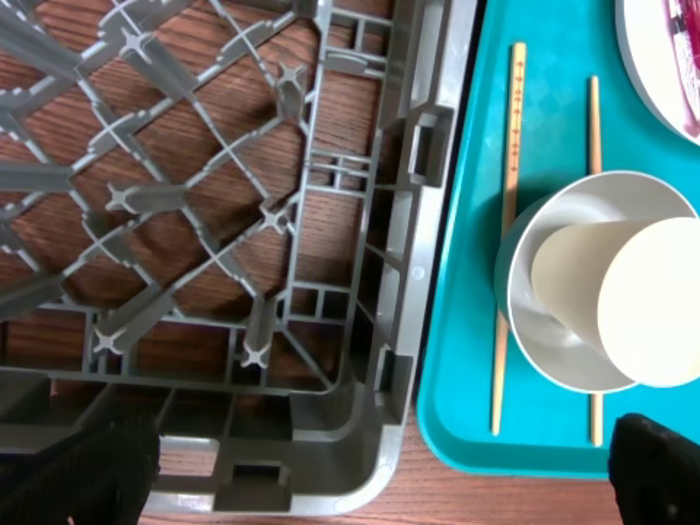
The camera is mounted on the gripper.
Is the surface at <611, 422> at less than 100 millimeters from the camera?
No
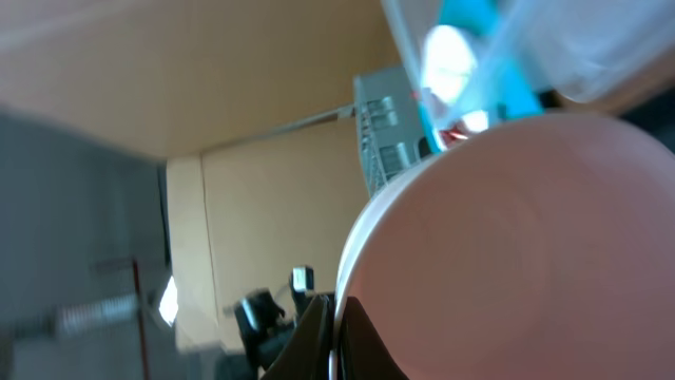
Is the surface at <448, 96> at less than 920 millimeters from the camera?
Yes
